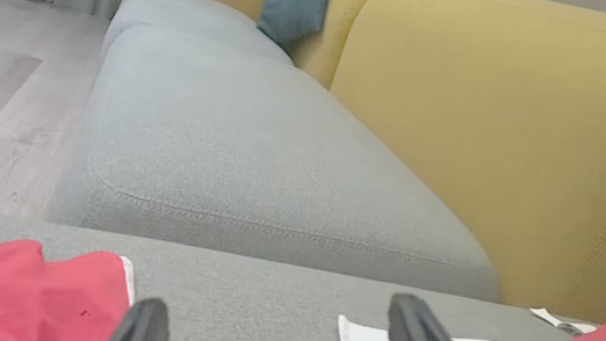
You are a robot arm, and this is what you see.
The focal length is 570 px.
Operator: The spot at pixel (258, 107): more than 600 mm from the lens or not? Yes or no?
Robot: yes
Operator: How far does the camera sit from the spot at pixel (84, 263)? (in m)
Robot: approximately 0.338 m
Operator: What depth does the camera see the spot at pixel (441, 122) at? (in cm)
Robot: approximately 107.8 cm
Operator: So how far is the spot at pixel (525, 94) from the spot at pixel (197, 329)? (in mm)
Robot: approximately 705 mm
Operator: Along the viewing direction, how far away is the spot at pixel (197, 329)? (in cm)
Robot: approximately 32.6 cm
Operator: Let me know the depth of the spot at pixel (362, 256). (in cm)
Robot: approximately 66.6 cm
